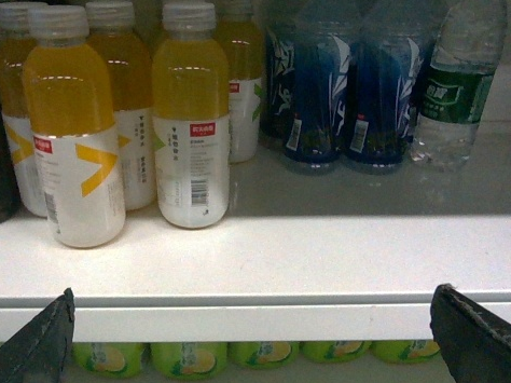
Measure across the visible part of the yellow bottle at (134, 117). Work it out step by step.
Physical size ≈ 17.5 cm
Opposite edges: (107, 1), (153, 199)
Apparent size = sqrt((153 - 107)^2 + (199 - 1)^2) = 203 px
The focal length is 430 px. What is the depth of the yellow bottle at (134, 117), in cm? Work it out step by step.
Depth = focal length * physical size / apparent size = 430 * 17.5 / 203 = 37.1 cm
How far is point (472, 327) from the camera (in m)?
0.083
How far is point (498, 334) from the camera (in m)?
0.077
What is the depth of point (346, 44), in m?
0.436
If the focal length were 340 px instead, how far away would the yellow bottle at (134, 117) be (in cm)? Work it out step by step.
Depth = focal length * physical size / apparent size = 340 * 17.5 / 203 = 29.3 cm
